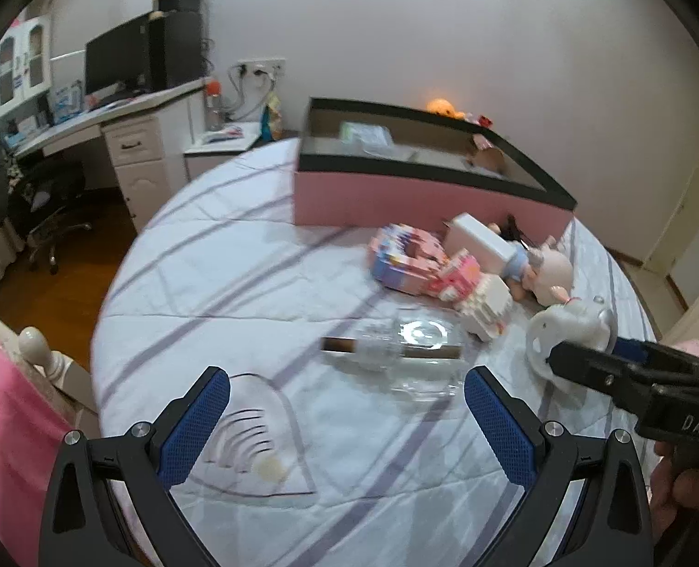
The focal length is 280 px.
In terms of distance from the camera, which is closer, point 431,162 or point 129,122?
point 431,162

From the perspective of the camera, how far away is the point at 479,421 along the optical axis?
3.52 inches

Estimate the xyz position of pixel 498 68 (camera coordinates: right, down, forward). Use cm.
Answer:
(75.4, -107.8, 97.2)

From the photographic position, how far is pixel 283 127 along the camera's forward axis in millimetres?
1270

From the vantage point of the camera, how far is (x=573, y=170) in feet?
4.280

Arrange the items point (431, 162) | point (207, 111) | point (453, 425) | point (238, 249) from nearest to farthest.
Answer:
1. point (453, 425)
2. point (238, 249)
3. point (431, 162)
4. point (207, 111)

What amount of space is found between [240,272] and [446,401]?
144mm

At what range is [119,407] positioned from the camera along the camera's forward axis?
0.329 feet

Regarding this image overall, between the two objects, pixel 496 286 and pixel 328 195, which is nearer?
pixel 496 286

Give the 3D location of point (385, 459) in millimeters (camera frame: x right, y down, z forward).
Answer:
(16, 77, 107)

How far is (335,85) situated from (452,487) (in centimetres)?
145.8

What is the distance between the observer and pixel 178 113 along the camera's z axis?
843mm

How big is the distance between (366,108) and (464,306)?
32.7 cm

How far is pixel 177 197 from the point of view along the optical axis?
0.233 m

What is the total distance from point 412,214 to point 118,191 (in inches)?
85.80

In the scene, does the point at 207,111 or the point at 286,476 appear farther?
the point at 207,111

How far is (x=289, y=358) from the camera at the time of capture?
13.7cm

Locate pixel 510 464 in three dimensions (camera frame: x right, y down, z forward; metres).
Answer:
(0.050, 0.055, 0.064)

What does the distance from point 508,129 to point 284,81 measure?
118.7 cm

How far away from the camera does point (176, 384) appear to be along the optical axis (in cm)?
11.7

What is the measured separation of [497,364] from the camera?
0.149 metres

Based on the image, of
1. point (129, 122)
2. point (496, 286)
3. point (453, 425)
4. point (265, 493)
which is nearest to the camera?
point (265, 493)

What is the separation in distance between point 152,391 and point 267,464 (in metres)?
0.069
